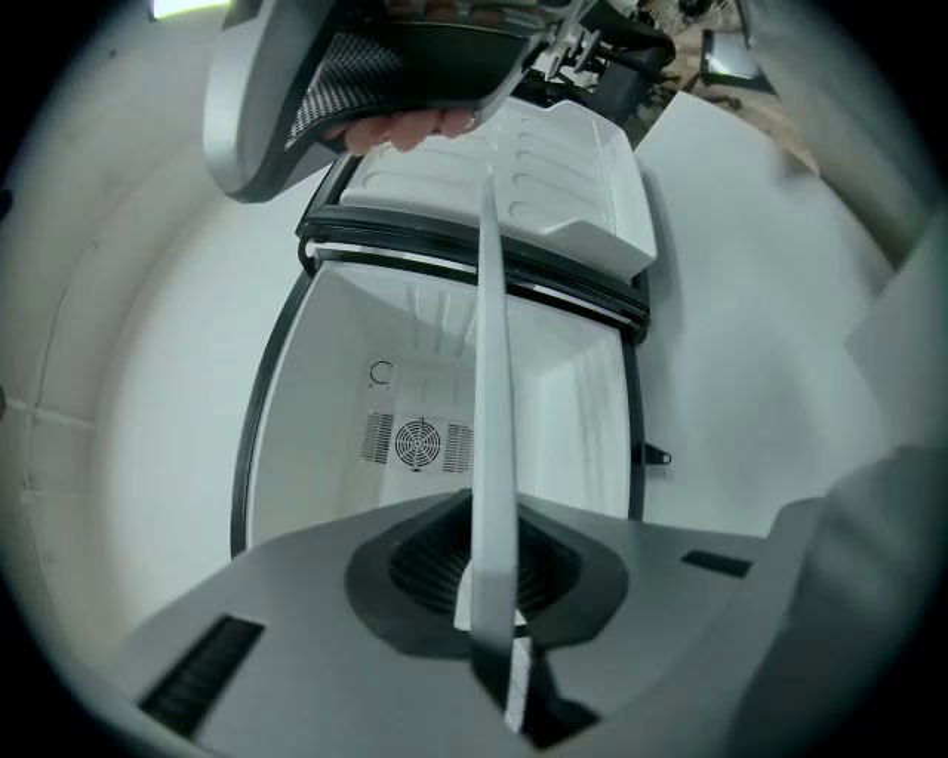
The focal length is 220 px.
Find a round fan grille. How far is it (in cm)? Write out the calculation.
Location: (416, 440)
Opposite edges: (407, 423), (428, 464)
Span in the image = √((428 - 407)² + (464 - 423)²) = 46 px
Real span ≈ 8.3 cm
Distance = focal length · real span / span in the image = 220 · 8.3 / 46 = 39.7 cm
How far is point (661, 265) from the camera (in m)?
0.257
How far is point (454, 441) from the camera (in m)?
0.400
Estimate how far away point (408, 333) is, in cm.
36.1
